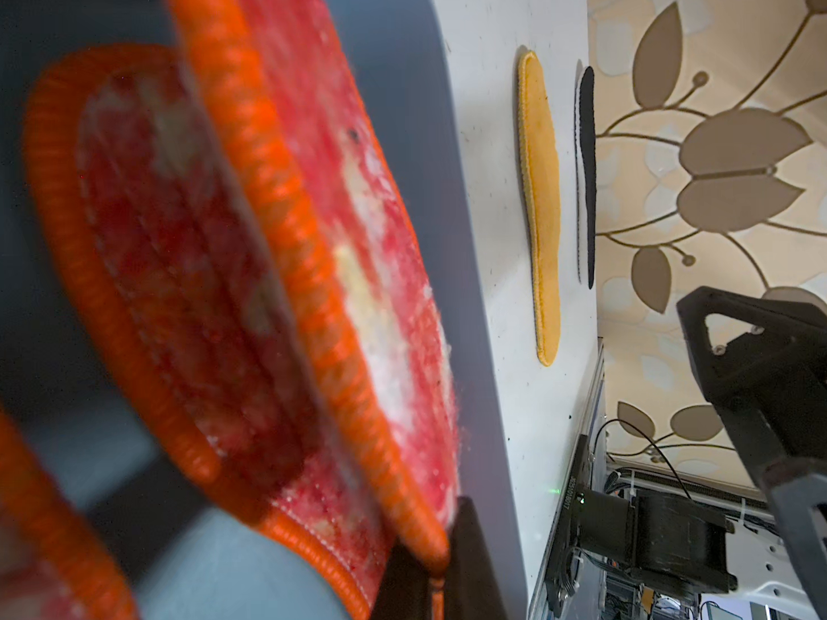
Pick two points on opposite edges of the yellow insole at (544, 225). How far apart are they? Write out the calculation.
Actual size ≈ 23.6 cm
Edge pixels: (530, 51), (555, 356)
Size in the image = √((555 - 530)² + (356 - 51)²) = 306 px
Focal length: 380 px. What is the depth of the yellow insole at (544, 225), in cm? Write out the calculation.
Distance = focal length × actual size / size in the image = 380 × 23.6 / 306 = 29.3 cm
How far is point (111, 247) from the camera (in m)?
0.07
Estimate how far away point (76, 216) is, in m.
0.06
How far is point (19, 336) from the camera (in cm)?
6.2
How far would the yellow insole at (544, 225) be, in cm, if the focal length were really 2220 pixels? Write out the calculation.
Distance = focal length × actual size / size in the image = 2220 × 23.6 / 306 = 171.2 cm
